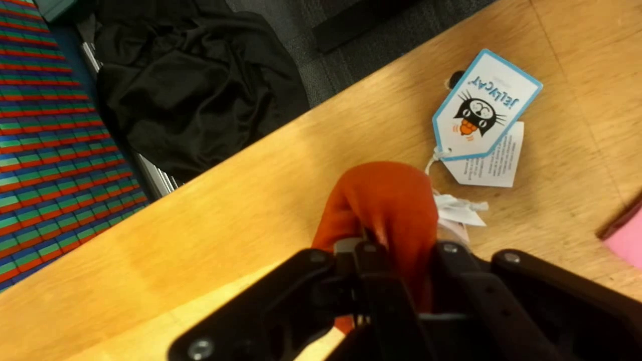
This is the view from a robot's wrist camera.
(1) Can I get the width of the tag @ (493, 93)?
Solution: 3.2 centimetres wide.
